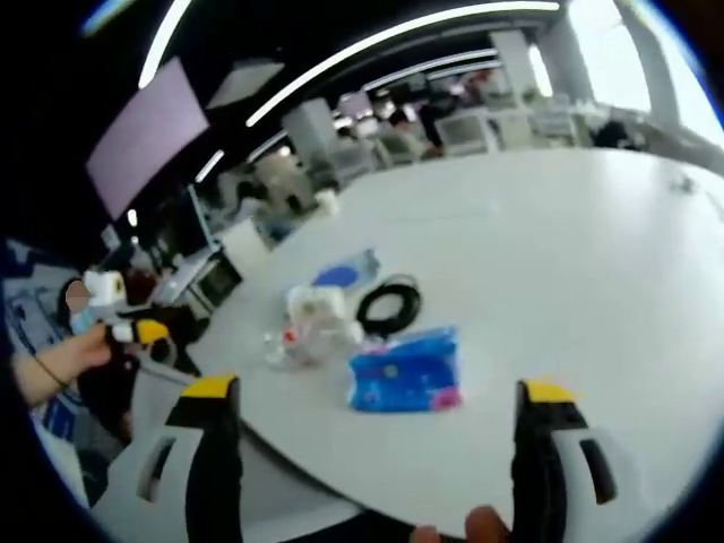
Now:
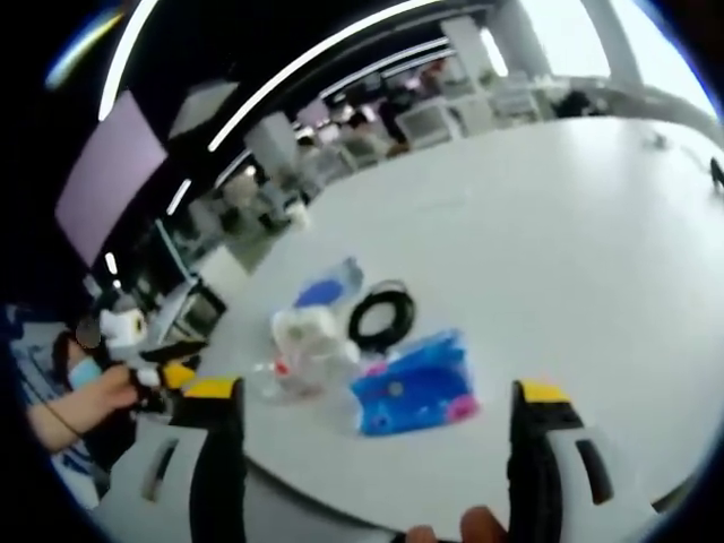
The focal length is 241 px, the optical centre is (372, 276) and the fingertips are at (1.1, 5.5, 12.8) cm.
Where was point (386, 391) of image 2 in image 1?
[381, 373]
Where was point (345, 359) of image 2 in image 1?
[349, 338]
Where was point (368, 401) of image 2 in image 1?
[362, 378]
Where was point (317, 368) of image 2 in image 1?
[323, 342]
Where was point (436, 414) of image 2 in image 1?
[422, 400]
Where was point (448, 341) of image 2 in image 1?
[445, 336]
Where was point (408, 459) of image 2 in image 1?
[390, 438]
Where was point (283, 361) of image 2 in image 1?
[292, 331]
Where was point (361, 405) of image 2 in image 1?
[355, 382]
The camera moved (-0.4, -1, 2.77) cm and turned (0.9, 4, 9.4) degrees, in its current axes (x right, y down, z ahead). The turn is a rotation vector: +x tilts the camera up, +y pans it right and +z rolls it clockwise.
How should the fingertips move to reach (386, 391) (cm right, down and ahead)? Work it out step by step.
In image 1: (381, 373)
Lens distortion: too large to triangulate
Depth by eye ≈ 24.3 cm
Right of the camera ≈ 1.5 cm
Down from the camera ≈ 12.7 cm
From the fingertips = (right, down, depth) - fingertips = (1.5, 12.7, 24.3) - (1.1, 5.5, 12.8) = (0.4, 7.2, 11.5) cm
Is that point where the fingertips would close? no
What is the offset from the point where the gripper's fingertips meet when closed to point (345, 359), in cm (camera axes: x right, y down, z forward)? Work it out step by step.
In image 1: (349, 338)
Lens distortion: too large to triangulate
Depth by eye ≈ 31.1 cm
Right of the camera ≈ -3.7 cm
Down from the camera ≈ 11.2 cm
From the fingertips = (right, down, depth) - fingertips = (-3.7, 11.2, 31.1) - (1.1, 5.5, 12.8) = (-4.8, 5.7, 18.3) cm
Is that point where the fingertips would close? no
